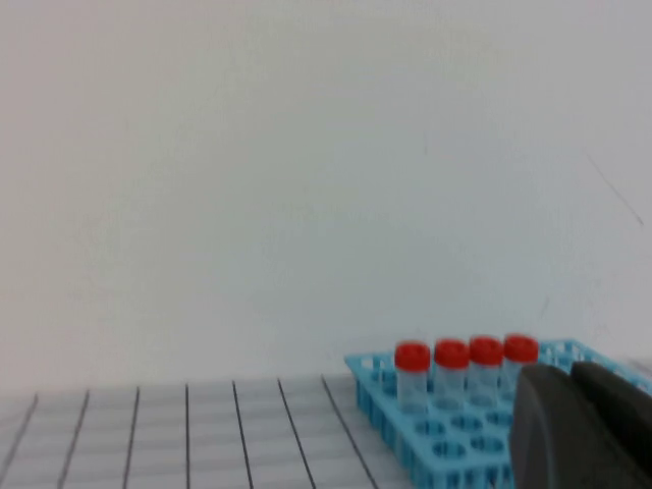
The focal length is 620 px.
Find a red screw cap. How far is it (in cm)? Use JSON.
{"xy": [411, 356], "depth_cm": 50.4}
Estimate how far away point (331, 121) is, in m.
0.610
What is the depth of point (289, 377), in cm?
65.8
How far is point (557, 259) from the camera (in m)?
0.701
